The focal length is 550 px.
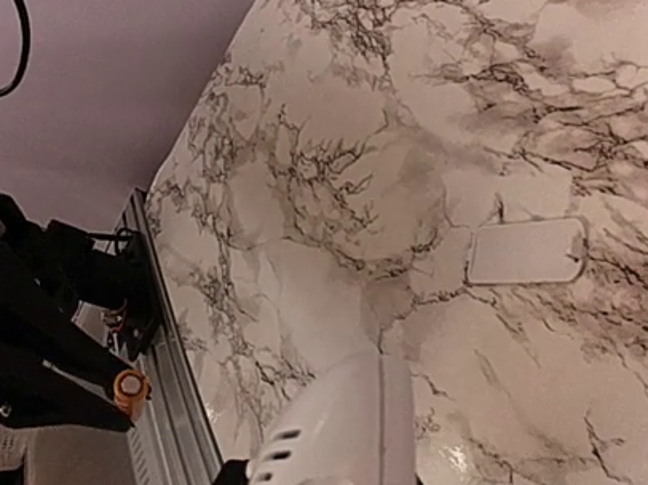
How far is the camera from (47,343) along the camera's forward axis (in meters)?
0.182

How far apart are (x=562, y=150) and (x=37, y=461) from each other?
35.31 inches

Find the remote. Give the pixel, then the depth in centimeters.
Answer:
[335, 482], 5.4 centimeters

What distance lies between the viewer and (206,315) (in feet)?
1.519

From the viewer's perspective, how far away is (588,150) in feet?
0.737

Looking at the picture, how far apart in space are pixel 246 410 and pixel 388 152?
199 mm

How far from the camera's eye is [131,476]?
476 millimetres

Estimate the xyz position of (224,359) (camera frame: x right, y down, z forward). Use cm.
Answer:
(-7.6, 9.1, 41.3)

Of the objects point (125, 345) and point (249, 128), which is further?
point (125, 345)

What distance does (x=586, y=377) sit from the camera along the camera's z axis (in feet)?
0.636

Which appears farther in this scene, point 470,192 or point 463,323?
point 470,192

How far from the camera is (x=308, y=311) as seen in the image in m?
0.350

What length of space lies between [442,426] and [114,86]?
64.3 centimetres

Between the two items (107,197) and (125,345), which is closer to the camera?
(125,345)

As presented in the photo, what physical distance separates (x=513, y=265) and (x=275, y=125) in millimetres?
298

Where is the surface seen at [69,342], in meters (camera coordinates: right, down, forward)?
(-0.090, 0.037, 0.179)

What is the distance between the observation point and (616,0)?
0.229m

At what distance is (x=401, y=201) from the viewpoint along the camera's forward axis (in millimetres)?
315
